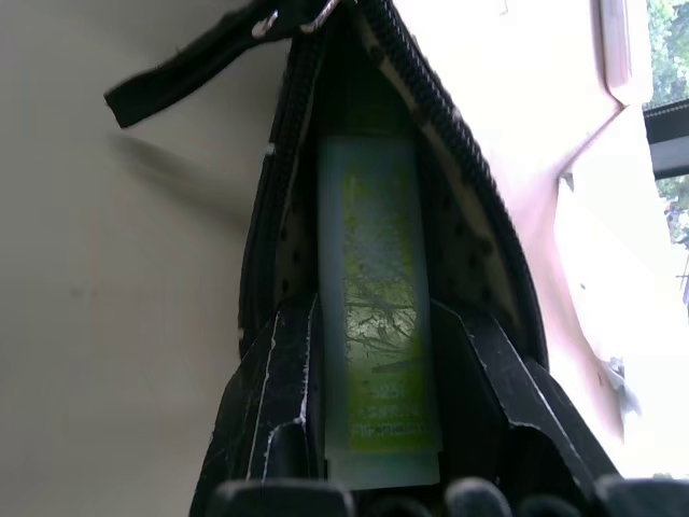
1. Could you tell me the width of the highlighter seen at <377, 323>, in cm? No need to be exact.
2 cm
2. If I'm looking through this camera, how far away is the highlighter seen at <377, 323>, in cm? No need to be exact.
9 cm
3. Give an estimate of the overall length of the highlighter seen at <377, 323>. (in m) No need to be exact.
0.07 m
